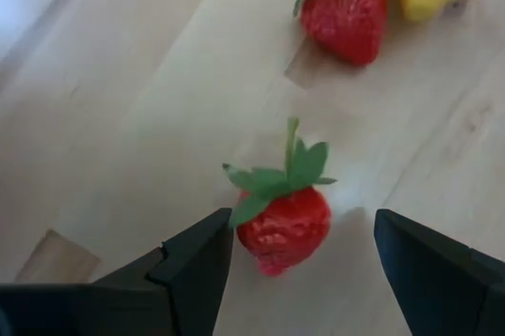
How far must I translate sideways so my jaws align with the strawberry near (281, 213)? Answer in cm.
For the strawberry near (281, 213): 0.9 centimetres to the left.
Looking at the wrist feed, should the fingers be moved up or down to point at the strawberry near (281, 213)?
Up from the camera's view.
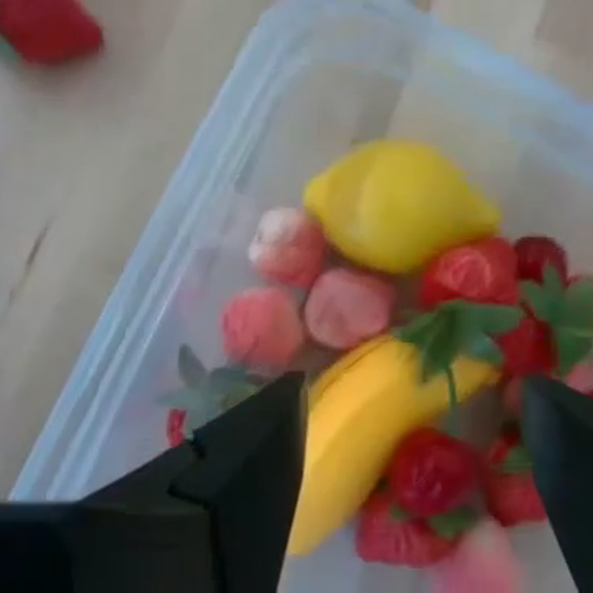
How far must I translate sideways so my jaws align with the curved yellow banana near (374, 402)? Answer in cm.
For the curved yellow banana near (374, 402): 0.8 centimetres to the left.
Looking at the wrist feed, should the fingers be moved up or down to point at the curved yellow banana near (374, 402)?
Down from the camera's view.
